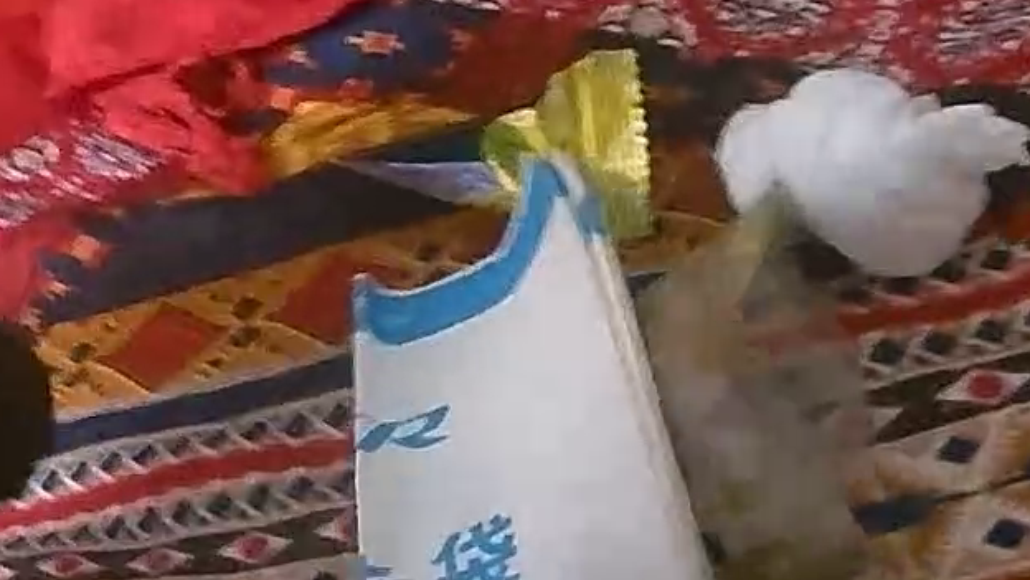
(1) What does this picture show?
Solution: A white and blue packet or box with blue characters lies on a colourful patterned cloth, near a shiny yellow wrapper, a clear plastic-like item, a crumpled white wad and some red fabric.
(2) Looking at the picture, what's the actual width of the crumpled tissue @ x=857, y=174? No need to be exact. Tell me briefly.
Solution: Close to 31 millimeters.
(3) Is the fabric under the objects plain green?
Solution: No, it's patterned in red, orange, black and other colours.
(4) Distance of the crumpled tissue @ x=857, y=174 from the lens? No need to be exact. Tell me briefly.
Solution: Roughly 196 millimeters from the viewpoint.
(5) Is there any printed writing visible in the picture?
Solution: Yes, there is.
